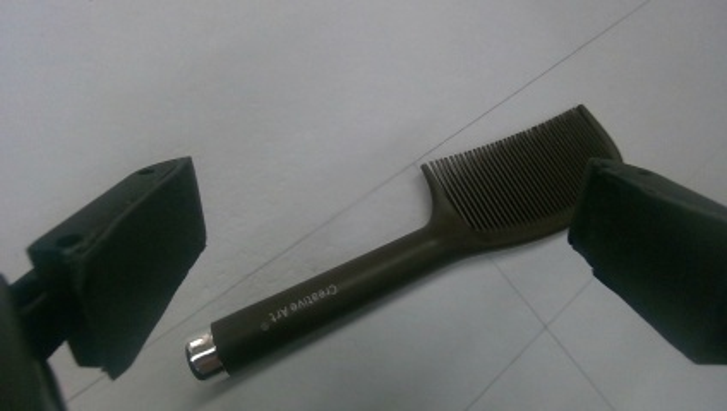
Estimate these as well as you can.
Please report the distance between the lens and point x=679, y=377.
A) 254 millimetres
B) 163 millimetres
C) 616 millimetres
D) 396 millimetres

B)

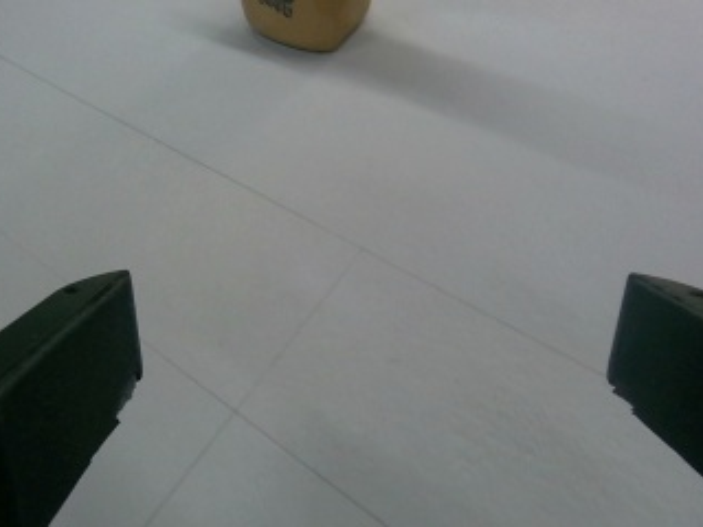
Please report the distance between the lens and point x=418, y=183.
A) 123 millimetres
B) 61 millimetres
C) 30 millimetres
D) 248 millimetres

D)

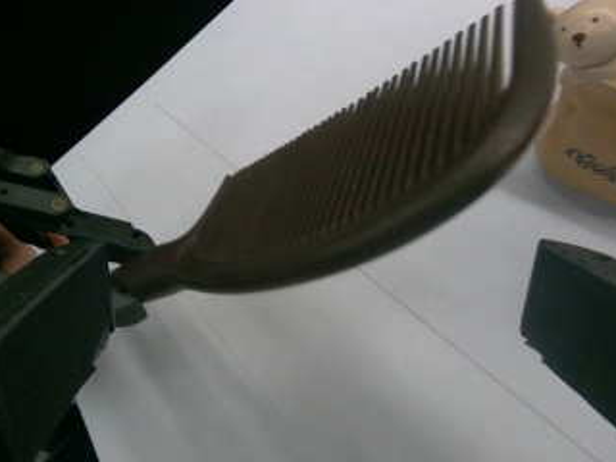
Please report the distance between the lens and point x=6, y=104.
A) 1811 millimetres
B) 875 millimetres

B)

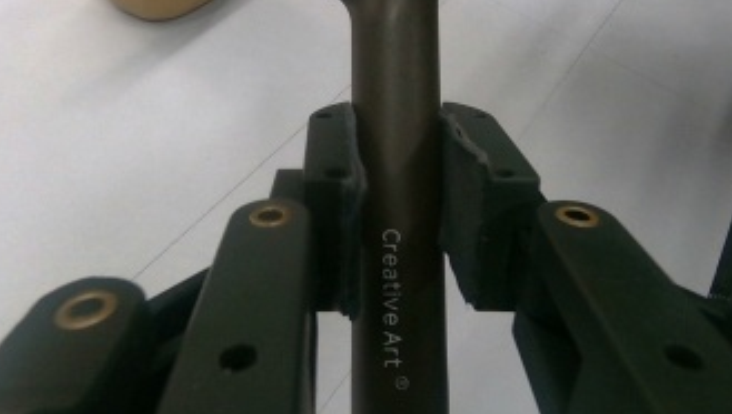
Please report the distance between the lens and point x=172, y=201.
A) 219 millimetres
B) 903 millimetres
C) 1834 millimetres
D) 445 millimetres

A)

